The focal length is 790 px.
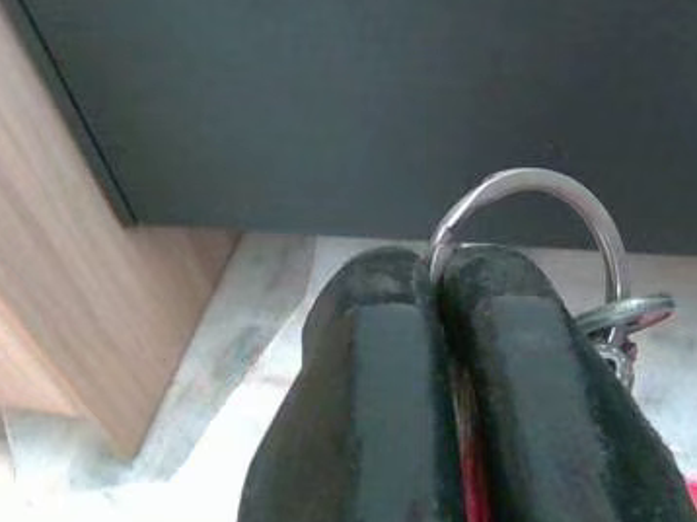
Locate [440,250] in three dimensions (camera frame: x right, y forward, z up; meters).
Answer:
(0.012, 0.097, 0.001)

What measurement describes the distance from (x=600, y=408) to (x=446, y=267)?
0.105 ft

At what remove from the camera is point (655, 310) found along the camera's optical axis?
0.332ft

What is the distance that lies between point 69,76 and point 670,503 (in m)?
0.736

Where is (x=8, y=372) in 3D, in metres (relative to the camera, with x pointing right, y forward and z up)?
(-0.339, 0.810, -0.112)

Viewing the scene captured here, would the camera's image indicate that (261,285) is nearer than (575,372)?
No

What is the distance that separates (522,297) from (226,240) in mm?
972

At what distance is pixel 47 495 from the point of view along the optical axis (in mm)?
940

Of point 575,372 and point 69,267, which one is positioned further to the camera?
point 69,267

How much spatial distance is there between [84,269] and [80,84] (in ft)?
0.598

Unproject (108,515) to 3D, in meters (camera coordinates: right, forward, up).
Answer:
(-0.270, 0.906, -0.287)

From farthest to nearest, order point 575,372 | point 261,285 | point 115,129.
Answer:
point 261,285, point 115,129, point 575,372

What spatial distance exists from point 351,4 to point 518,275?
1.758 feet

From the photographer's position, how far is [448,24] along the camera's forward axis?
0.569 metres

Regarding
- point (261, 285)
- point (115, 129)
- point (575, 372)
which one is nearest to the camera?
point (575, 372)

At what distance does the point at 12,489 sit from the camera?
0.957m

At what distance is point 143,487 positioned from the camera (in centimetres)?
92.0

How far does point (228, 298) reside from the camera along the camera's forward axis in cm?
104.2

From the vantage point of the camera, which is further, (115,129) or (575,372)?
(115,129)

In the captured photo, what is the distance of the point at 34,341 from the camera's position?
2.427ft

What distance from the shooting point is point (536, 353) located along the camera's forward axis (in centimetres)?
6.7

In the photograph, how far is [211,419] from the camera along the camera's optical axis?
3.177 ft

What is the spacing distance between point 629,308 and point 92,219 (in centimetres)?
75.3
